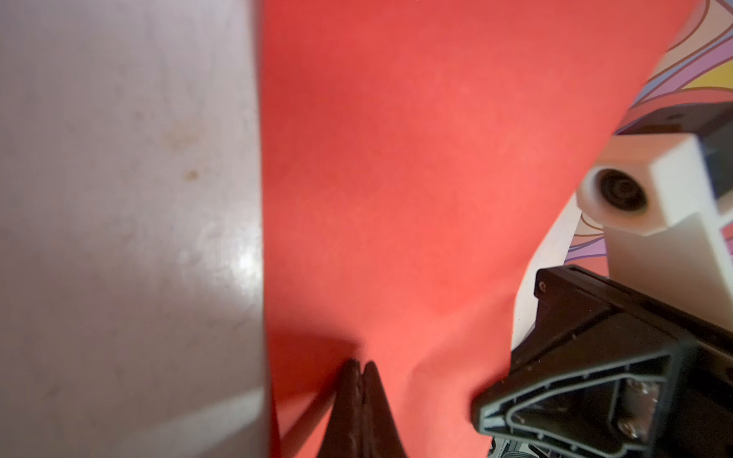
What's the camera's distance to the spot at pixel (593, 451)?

Estimated at 13.4 centimeters.

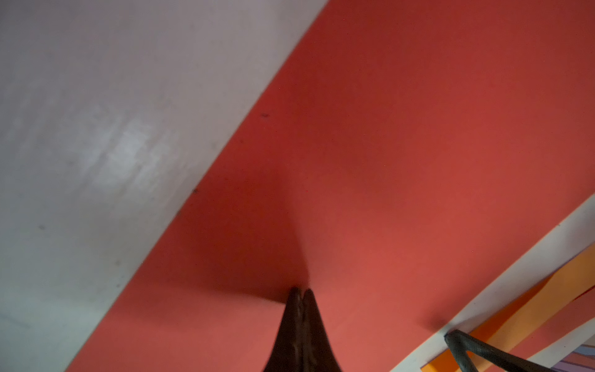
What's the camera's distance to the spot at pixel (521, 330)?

Estimated at 21.5 centimeters.

